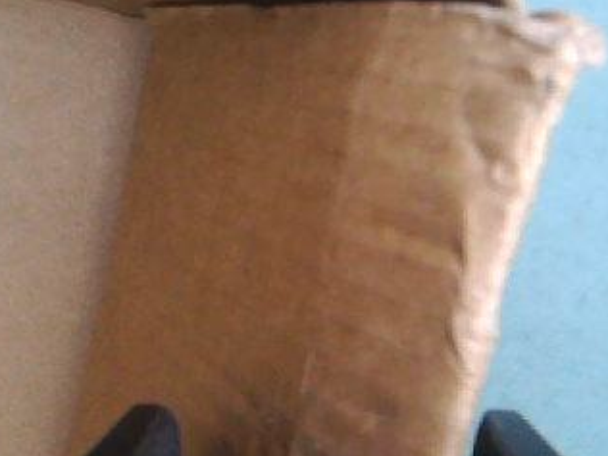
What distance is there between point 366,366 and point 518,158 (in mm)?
26

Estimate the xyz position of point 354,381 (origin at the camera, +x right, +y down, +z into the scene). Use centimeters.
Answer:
(0.5, 1.6, 9.7)

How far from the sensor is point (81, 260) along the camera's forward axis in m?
0.19

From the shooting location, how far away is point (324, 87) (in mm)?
108

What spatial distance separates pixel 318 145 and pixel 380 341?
25 millimetres

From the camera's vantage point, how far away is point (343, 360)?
0.10m

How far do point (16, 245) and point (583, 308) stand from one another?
0.12 m

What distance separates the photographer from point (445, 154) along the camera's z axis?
9.1 centimetres

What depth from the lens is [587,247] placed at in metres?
0.20

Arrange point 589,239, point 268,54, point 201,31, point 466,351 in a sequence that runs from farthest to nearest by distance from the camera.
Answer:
point 589,239
point 201,31
point 268,54
point 466,351

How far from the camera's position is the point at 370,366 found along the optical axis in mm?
95

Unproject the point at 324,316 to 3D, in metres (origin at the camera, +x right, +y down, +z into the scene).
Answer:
(0.002, 0.009, 0.101)

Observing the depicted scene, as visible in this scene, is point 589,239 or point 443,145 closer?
point 443,145

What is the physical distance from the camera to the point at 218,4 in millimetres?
150

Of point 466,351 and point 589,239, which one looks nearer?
point 466,351

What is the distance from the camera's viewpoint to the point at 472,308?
0.09 meters

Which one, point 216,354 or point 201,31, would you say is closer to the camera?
point 216,354

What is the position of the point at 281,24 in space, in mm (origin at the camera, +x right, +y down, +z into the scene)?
(-3, -26, 123)

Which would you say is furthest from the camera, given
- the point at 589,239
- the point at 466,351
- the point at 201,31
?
the point at 589,239

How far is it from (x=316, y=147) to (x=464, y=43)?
24 mm

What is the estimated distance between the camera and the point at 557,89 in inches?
3.38

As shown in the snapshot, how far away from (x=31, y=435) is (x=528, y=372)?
10.3 centimetres

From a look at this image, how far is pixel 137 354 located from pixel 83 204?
0.04 m
